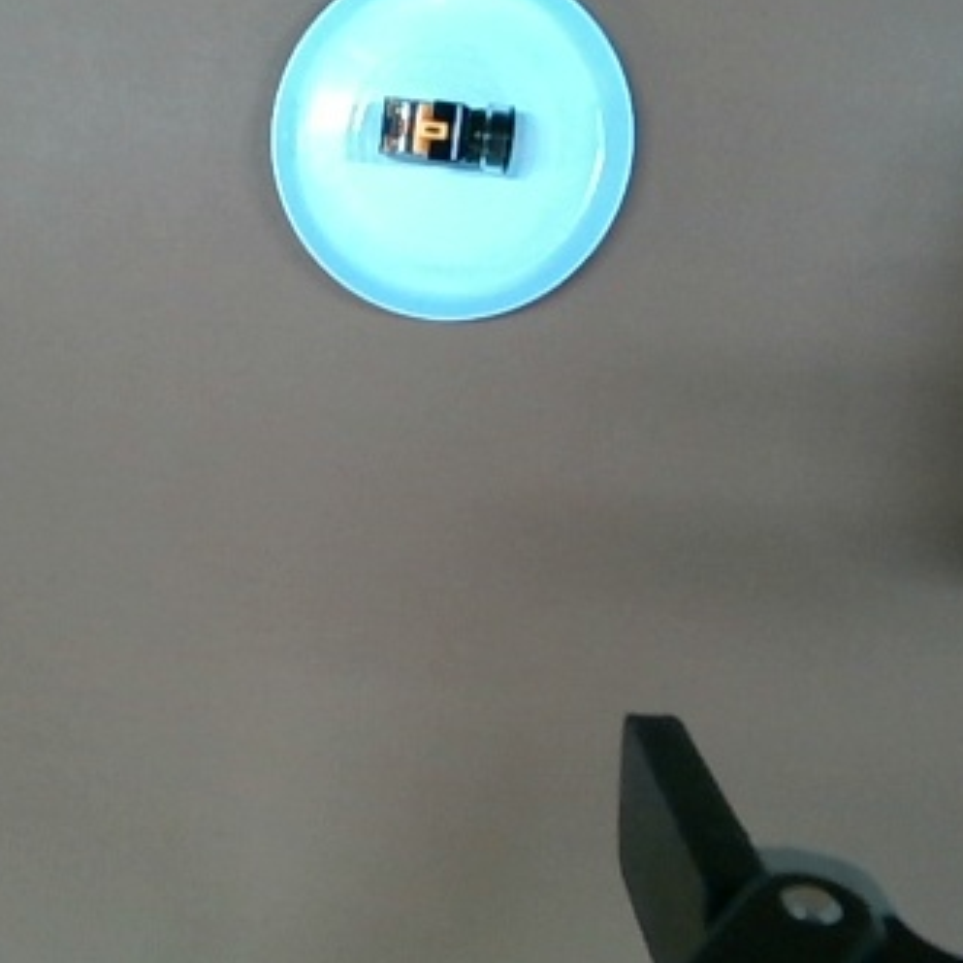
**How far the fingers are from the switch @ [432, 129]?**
Roughly 434 millimeters.

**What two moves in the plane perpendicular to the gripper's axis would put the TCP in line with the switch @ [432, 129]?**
45 millimeters right, 136 millimeters up.

